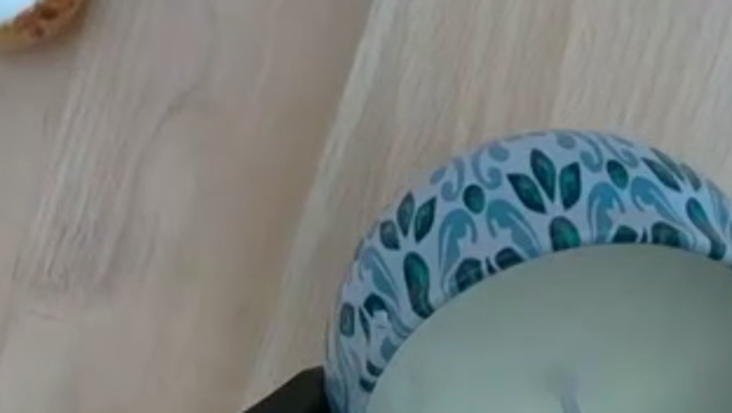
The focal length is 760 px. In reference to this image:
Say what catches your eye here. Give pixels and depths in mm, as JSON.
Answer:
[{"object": "blue leaf-patterned candle tin", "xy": [566, 393], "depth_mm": 95}]

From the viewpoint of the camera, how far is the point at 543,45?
0.453 ft

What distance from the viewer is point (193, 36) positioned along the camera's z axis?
27.3 centimetres

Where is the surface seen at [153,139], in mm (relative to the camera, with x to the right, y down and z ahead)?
(-71, -22, 273)

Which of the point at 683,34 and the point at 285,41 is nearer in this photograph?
the point at 683,34

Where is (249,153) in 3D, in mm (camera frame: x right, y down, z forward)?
(-40, -18, 278)

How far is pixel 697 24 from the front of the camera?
0.142m

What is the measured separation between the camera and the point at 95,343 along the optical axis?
27.5cm

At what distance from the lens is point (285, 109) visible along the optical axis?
0.279 m

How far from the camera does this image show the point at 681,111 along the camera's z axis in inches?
5.62

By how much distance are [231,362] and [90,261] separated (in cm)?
5.9

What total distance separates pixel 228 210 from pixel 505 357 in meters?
0.197

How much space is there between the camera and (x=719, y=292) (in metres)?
0.087

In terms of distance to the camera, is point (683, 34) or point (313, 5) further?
point (313, 5)

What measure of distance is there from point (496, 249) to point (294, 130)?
20.5cm

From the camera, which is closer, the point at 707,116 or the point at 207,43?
the point at 707,116

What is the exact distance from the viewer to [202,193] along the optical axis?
276mm
